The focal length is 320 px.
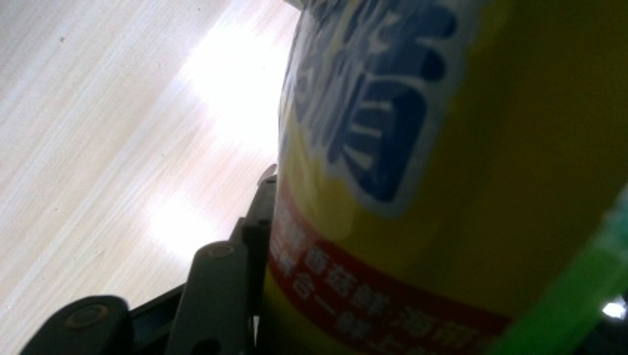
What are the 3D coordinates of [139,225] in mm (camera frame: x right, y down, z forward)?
(-152, 42, 280)

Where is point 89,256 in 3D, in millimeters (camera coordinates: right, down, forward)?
(-177, 63, 253)

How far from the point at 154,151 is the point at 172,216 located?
9.0 centimetres

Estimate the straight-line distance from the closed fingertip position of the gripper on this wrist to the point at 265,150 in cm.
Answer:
26.5

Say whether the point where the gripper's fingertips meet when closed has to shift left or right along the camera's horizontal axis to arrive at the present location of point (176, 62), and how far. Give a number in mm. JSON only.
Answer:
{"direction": "left", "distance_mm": 100}

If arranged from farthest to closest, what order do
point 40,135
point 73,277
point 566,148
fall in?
point 73,277
point 40,135
point 566,148

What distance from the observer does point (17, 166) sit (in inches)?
7.03

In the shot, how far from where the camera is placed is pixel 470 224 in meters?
0.049

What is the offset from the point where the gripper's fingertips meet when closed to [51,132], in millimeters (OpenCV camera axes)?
(-155, -32, 66)

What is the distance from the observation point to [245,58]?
0.258 metres

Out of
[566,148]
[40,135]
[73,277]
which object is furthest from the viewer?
[73,277]

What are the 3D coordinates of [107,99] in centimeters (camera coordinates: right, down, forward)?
(-12.4, -4.7, 19.2)

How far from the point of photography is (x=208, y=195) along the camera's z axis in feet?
1.101

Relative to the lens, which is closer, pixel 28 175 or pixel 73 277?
pixel 28 175

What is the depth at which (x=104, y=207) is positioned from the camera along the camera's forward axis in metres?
0.235

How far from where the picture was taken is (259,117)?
0.320 meters

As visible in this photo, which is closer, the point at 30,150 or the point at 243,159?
the point at 30,150

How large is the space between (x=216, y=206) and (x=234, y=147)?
0.080 metres

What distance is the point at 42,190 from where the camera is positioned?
7.56 inches

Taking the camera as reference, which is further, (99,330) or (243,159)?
(243,159)

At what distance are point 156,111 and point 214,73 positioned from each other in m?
0.051

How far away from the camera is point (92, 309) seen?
0.211 feet

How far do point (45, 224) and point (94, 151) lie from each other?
0.058 meters

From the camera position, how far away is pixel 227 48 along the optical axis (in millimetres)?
238

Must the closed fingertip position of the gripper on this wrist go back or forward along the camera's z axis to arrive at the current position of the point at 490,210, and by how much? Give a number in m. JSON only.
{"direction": "back", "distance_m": 0.065}

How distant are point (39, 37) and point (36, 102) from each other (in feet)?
0.111
